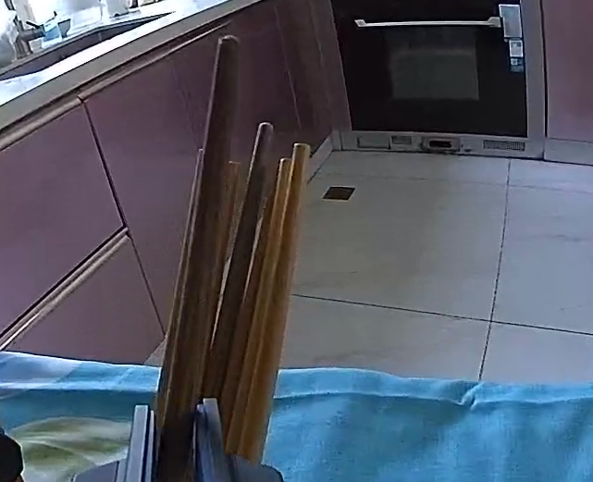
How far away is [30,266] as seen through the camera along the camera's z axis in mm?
964

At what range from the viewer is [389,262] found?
175.0cm

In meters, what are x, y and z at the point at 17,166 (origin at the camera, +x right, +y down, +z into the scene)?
(-0.492, -0.140, 0.921)

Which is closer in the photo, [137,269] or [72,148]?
[72,148]

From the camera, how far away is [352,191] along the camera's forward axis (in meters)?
2.170

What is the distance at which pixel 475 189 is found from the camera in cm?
205.9

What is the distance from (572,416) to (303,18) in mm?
2122

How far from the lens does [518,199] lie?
1.961m

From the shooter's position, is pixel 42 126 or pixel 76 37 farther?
pixel 76 37

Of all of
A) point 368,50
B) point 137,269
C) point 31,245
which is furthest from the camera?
point 368,50

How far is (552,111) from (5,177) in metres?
1.973

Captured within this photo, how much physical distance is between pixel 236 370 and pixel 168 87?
1310 mm

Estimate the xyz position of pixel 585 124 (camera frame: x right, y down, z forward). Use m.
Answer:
(1.174, -0.469, 2.034)

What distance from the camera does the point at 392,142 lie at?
241.8 cm

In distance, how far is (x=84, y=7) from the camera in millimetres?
1755

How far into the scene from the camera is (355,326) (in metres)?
1.517

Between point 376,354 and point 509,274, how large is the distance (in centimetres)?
51.4

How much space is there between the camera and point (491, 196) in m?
1.996

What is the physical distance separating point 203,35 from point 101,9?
0.605 meters

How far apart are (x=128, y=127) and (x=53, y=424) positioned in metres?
0.987

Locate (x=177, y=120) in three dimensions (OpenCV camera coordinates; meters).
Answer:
(-0.294, -0.307, 1.397)

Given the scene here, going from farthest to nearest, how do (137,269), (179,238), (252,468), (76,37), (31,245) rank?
(76,37) → (179,238) → (137,269) → (31,245) → (252,468)

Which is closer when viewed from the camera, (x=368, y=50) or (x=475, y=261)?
(x=475, y=261)
